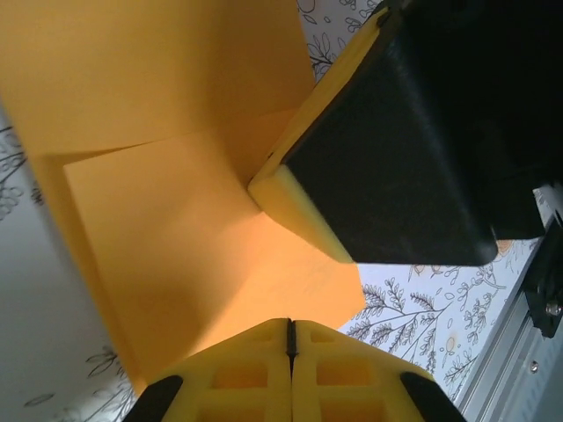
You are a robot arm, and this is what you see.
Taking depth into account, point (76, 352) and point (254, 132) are 0.08 m apart.
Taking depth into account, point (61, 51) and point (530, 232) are 0.12 m apart.
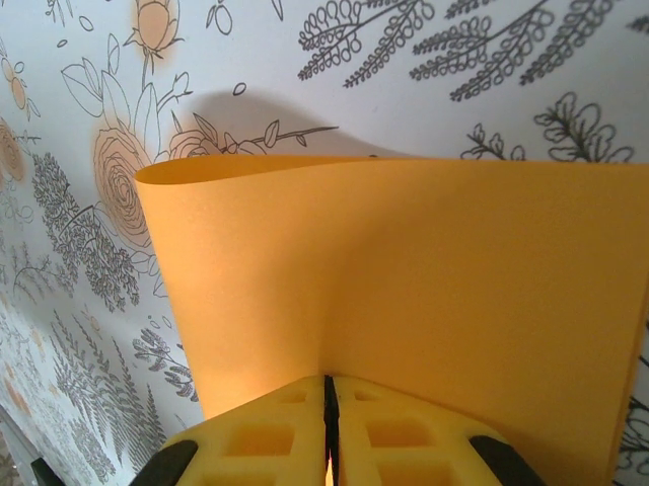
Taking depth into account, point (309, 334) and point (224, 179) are 0.04 m apart.
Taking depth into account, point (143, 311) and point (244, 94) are 0.10 m apart.
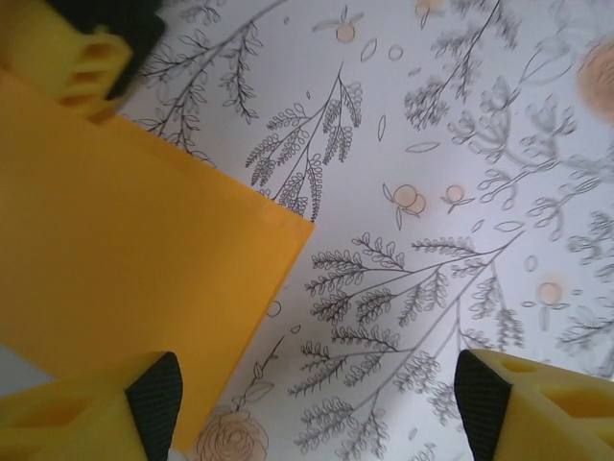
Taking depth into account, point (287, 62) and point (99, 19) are 0.08 m apart.
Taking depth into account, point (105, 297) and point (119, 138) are 0.06 m apart.
